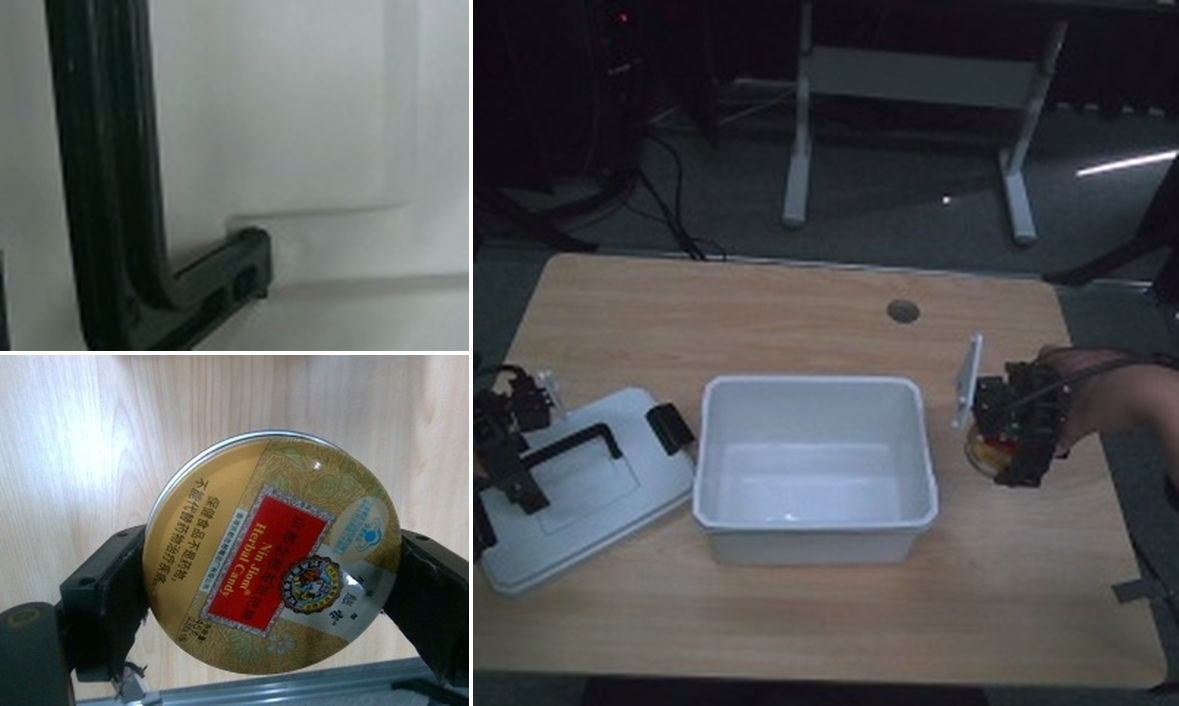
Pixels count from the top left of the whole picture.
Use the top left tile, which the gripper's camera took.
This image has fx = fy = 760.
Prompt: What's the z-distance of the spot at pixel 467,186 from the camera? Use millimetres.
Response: 140

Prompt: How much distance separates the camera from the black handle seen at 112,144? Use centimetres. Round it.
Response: 9

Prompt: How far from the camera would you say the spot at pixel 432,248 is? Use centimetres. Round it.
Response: 14

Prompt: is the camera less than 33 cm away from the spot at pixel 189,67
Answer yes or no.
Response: Yes

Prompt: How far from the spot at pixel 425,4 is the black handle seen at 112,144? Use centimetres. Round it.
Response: 7

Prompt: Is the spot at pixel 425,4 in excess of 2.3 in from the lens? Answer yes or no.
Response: Yes

